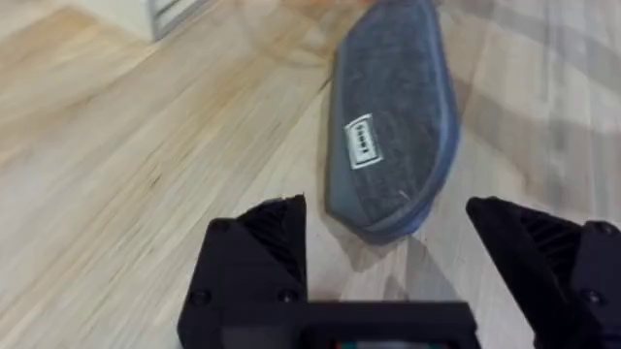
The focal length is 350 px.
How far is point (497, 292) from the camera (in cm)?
26.1
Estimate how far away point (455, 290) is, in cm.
25.3
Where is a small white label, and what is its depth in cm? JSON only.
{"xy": [365, 154], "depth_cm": 24.0}
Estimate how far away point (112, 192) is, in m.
0.229
